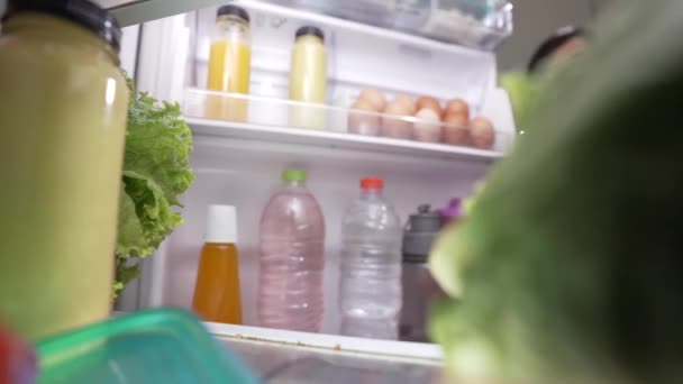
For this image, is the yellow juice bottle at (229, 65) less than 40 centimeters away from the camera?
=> No.
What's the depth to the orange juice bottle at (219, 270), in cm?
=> 83.6 centimeters or so.
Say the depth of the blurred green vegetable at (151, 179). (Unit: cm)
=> 54.3 centimeters from the camera.
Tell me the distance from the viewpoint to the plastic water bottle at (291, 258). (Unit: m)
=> About 0.978 meters from the camera.
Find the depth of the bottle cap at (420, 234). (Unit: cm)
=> Somewhere near 92.1 centimeters.
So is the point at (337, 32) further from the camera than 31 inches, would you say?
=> Yes.
